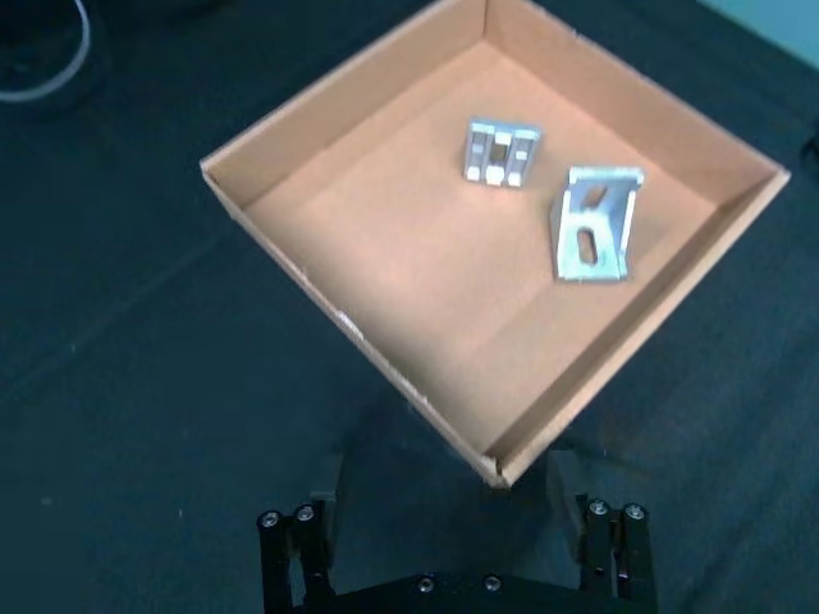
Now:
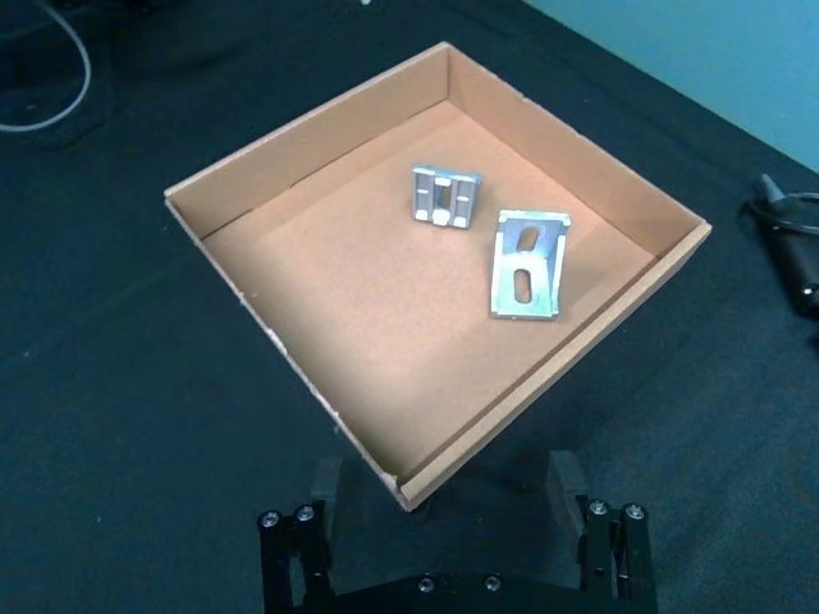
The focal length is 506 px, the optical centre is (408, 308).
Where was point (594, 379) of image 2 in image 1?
[665, 340]
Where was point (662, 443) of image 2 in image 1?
[737, 401]
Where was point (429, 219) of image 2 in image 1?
[482, 177]
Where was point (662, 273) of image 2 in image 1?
[742, 229]
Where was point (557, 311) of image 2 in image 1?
[625, 272]
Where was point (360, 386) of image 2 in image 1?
[429, 362]
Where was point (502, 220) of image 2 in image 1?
[572, 181]
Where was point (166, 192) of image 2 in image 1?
[202, 163]
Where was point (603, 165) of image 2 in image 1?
[667, 111]
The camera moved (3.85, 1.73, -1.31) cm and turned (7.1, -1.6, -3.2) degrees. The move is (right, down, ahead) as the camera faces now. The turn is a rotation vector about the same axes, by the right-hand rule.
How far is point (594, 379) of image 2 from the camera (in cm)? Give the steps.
Same point in image 1: (665, 340)
Lens distortion: small
With the camera's turn undone = (665, 340) rotated by (-7.1, 1.6, 3.2) degrees = (684, 420)
Shift in x = 684 - 594 = 90 px
Pixels from centre = 684 - 408 = 276 px
Depth = (focal length * move right - pixels from centre * move ahead) / shift = (506 * 3.85 - 276 * (-1.31)) / 90 = (1948.1 - (-361.56)) / 90 = 2309.66 / 90 = 25.7 cm
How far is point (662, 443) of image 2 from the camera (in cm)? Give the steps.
Same point in image 1: (737, 401)
Lens distortion: small
With the camera's turn undone = (737, 401) rotated by (-7.1, 1.6, 3.2) degrees = (761, 490)
Shift in x = 761 - 662 = 99 px
Pixels from centre = 761 - 408 = 353 px
Depth = (focal length * move right - pixels from centre * move ahead) / shift = (506 * 3.85 - 353 * (-1.31)) / 99 = (1948.1 - (-462.43)) / 99 = 2410.53 / 99 = 24.3 cm
